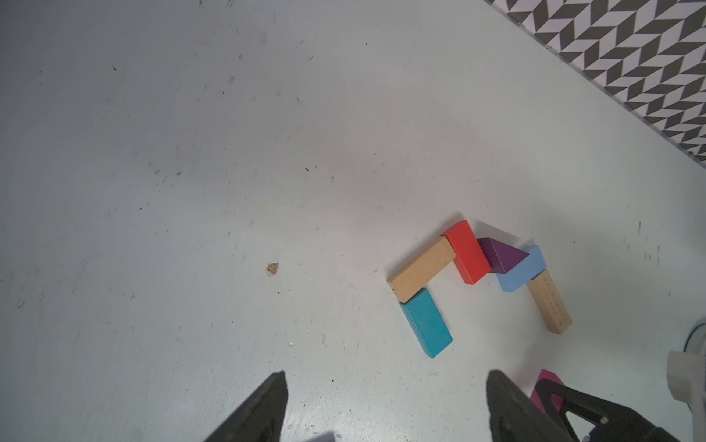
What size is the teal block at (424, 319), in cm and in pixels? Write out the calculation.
Physical span ≈ 6.0 cm
Edges: (413, 296), (441, 350)
Span in pixels = √((441 - 413)² + (350 - 296)²) = 61 px
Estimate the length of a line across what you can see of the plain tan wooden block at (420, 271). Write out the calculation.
Physical span ≈ 7.7 cm
Edges: (395, 293), (451, 245)
Span in pixels = √((451 - 395)² + (293 - 245)²) = 74 px
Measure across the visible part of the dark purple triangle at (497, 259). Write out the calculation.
Physical span ≈ 3.3 cm
Edges: (493, 272), (504, 243)
Span in pixels = √((504 - 493)² + (272 - 243)²) = 31 px
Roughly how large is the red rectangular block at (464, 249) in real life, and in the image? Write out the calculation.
Physical span ≈ 6.1 cm
Edges: (452, 226), (479, 278)
Span in pixels = √((479 - 452)² + (278 - 226)²) = 59 px
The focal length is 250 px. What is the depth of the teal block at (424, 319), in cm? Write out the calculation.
Distance = focal length × physical span / span in pixels = 250 × 6.0 / 61 = 24.6 cm
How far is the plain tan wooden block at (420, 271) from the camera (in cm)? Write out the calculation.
Distance = focal length × physical span / span in pixels = 250 × 7.7 / 74 = 26.0 cm
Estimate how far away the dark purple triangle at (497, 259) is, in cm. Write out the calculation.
Distance = focal length × physical span / span in pixels = 250 × 3.3 / 31 = 26.6 cm
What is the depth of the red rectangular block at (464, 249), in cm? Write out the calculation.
Distance = focal length × physical span / span in pixels = 250 × 6.1 / 59 = 25.8 cm
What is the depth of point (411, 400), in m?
0.252
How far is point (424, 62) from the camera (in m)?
0.294
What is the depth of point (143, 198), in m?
0.200
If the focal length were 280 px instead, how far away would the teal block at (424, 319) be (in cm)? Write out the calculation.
Distance = focal length × physical span / span in pixels = 280 × 6.0 / 61 = 27.5 cm
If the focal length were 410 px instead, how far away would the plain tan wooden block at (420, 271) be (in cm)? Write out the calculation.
Distance = focal length × physical span / span in pixels = 410 × 7.7 / 74 = 42.7 cm
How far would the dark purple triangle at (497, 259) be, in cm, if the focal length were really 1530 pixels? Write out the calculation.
Distance = focal length × physical span / span in pixels = 1530 × 3.3 / 31 = 162.9 cm
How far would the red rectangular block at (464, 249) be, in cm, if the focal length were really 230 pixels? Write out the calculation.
Distance = focal length × physical span / span in pixels = 230 × 6.1 / 59 = 23.8 cm
